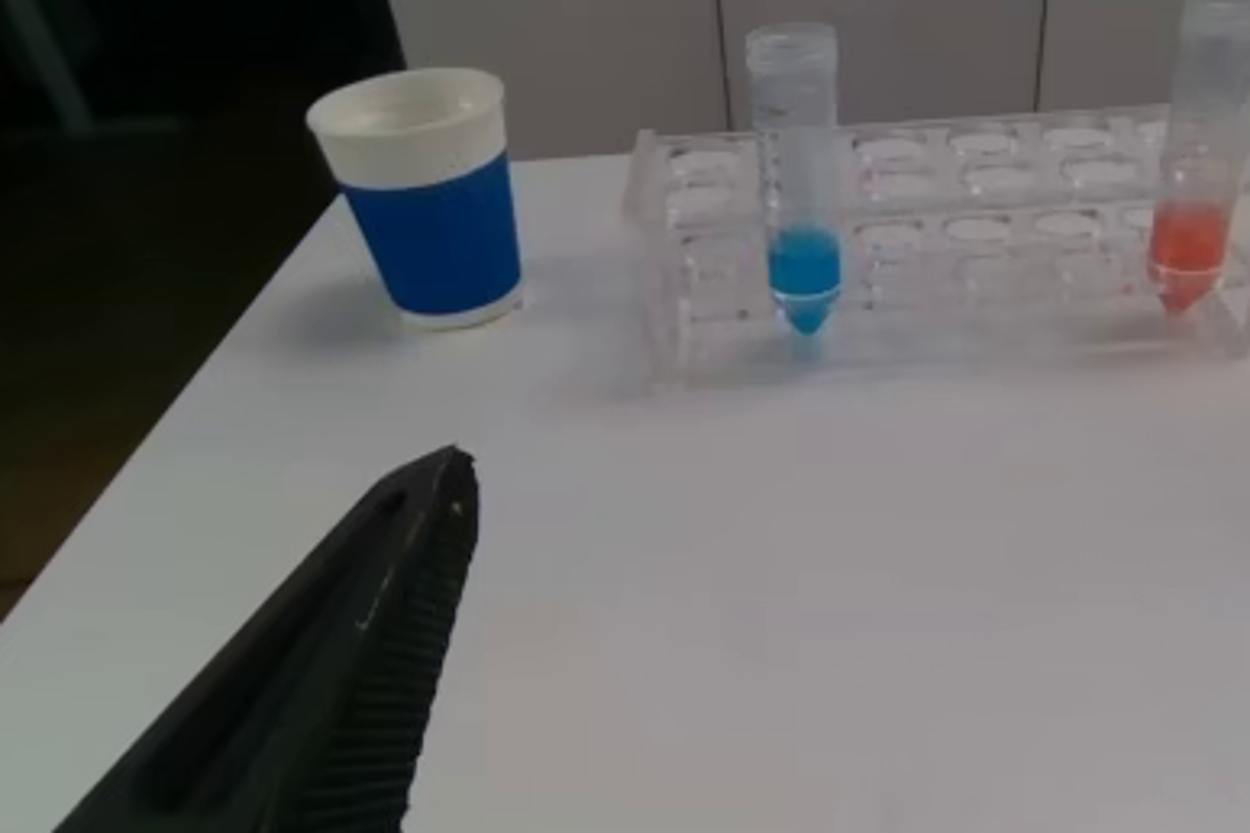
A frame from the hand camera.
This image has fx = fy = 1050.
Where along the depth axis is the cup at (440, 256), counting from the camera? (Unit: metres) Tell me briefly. The distance from the camera to the cup at (440, 256) is 0.435 metres.
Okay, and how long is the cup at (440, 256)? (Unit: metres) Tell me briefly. At full length, the cup at (440, 256) measures close to 0.109 metres.
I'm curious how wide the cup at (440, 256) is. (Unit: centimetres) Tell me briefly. A grasp on the cup at (440, 256) requires a jaw opening of about 6.3 centimetres.
